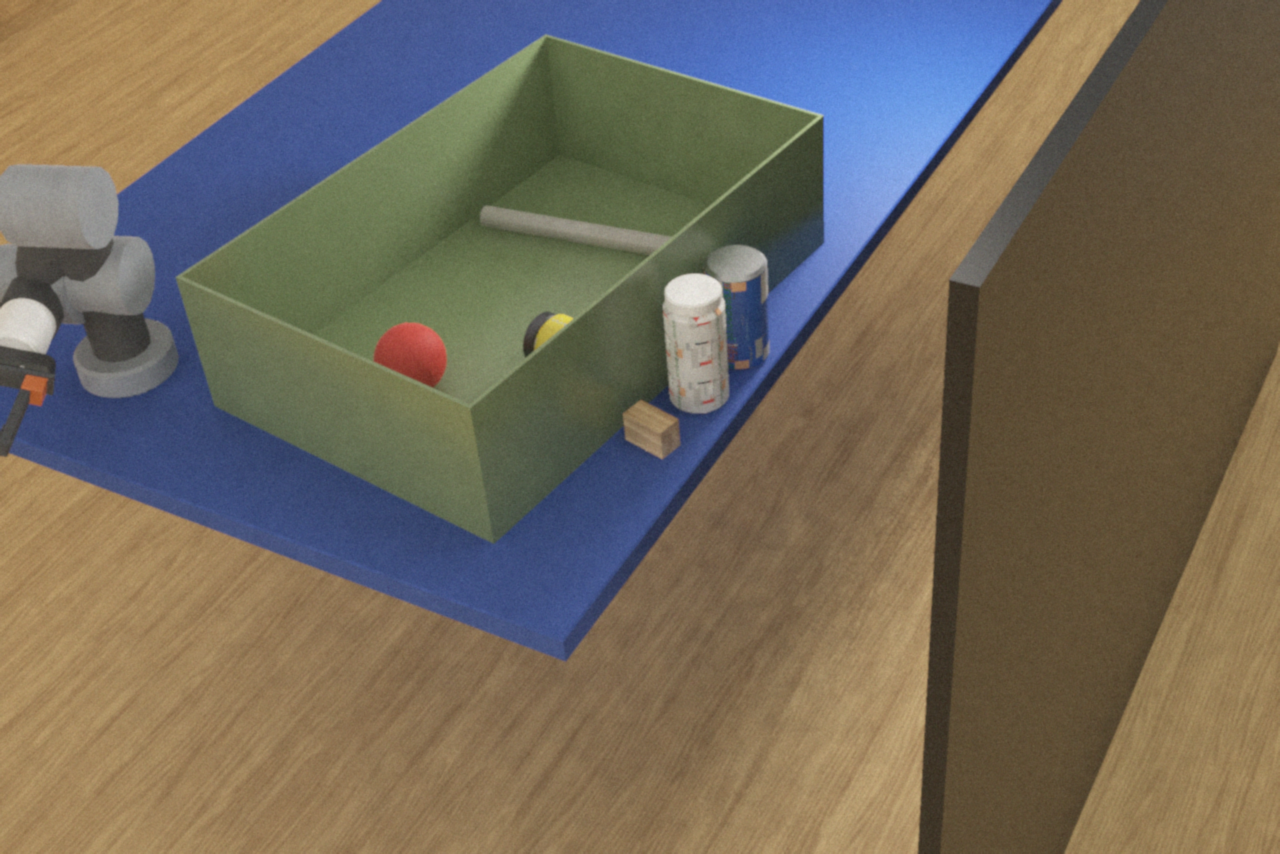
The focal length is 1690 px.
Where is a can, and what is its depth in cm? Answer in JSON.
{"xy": [742, 302], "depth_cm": 174.7}
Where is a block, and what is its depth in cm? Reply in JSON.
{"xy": [651, 429], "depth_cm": 169.3}
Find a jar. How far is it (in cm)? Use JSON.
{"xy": [696, 343], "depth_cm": 169.2}
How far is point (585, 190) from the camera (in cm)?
210.3
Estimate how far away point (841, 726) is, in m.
2.330
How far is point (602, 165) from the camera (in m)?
2.135
